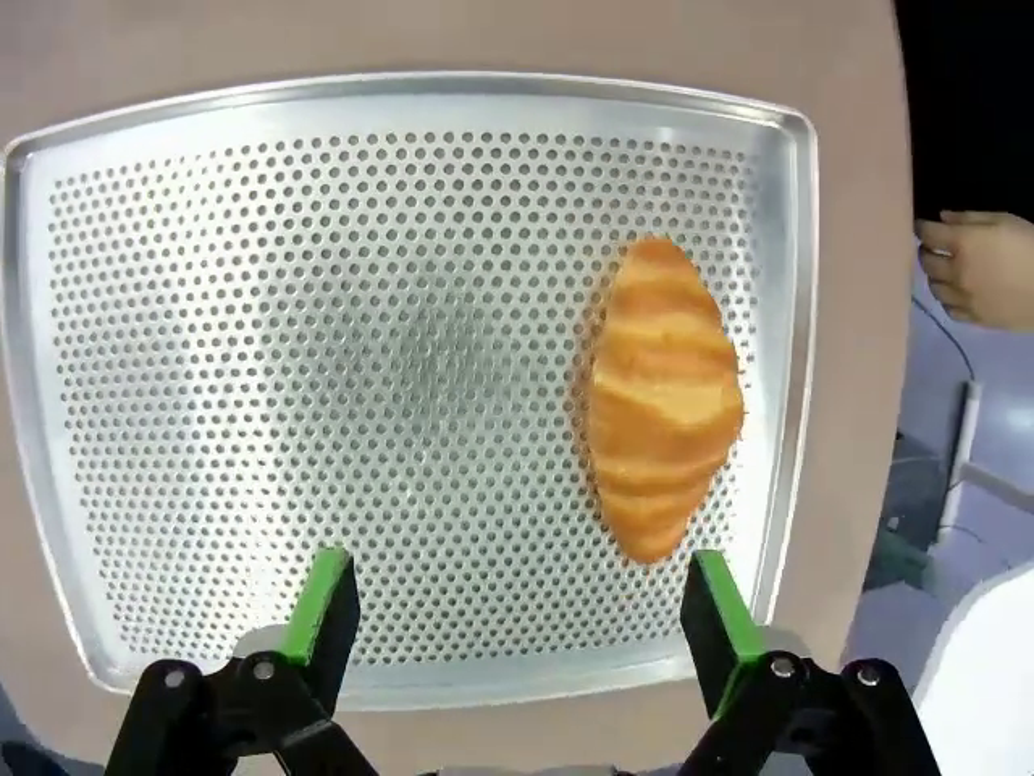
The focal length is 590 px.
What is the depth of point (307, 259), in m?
0.238
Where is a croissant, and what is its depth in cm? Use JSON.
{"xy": [663, 417], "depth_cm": 22.3}
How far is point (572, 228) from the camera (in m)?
0.249
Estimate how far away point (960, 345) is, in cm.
135.4
